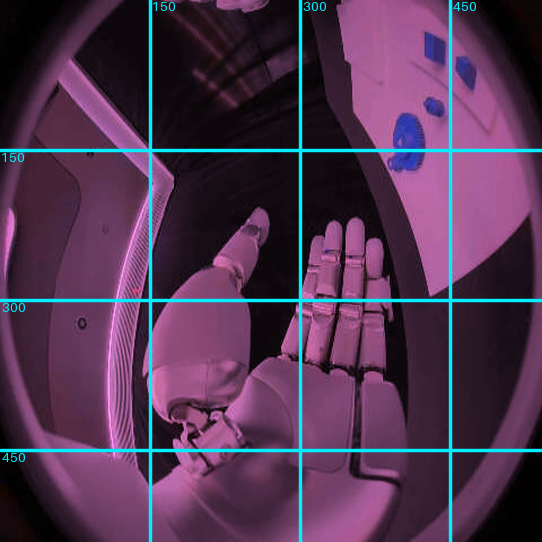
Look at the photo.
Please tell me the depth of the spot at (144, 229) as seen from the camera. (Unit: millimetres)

1209 mm.

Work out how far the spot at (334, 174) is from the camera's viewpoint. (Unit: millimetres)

674 mm.

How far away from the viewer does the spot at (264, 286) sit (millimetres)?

663 mm.

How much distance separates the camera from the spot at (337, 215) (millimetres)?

612 mm.

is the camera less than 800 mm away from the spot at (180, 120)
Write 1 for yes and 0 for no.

0

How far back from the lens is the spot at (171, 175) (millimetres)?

1470 mm.

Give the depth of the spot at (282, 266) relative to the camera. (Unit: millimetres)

658 mm.

